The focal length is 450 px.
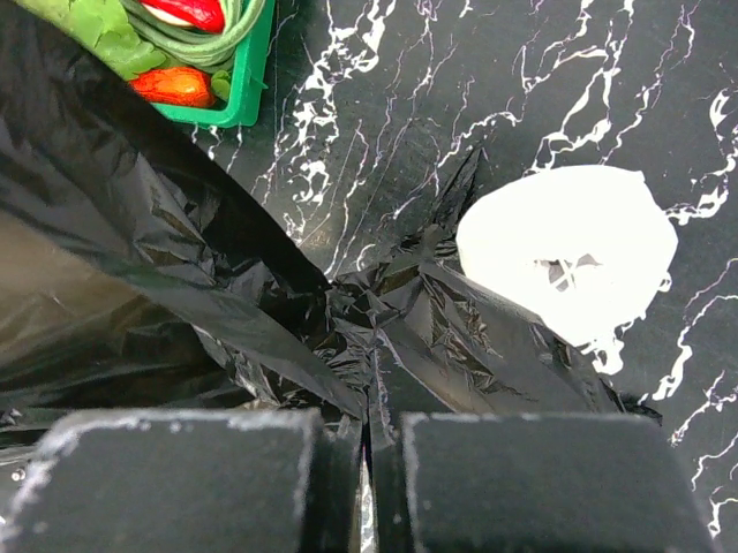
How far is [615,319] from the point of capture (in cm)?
30.8

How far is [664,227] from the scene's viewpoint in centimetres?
28.7

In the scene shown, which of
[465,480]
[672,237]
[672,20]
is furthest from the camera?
[672,20]

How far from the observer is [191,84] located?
1.349 ft

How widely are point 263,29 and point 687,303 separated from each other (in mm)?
448

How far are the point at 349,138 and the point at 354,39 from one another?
3.67 inches

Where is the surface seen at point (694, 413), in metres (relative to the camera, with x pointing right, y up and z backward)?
(0.272, -0.112, -0.379)

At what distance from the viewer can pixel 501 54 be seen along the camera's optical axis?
1.302 feet

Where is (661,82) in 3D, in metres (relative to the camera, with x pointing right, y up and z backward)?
(0.238, 0.165, -0.370)

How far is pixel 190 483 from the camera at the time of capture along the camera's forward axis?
0.031 m

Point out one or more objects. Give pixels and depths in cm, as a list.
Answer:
- white roll (567, 256): 30.9 cm

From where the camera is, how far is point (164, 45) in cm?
41.4

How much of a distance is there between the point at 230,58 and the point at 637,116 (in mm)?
363

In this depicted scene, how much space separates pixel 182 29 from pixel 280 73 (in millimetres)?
100

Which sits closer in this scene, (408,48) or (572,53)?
(572,53)

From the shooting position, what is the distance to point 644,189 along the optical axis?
0.941ft

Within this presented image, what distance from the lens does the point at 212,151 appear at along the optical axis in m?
0.466

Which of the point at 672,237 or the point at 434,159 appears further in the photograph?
the point at 434,159
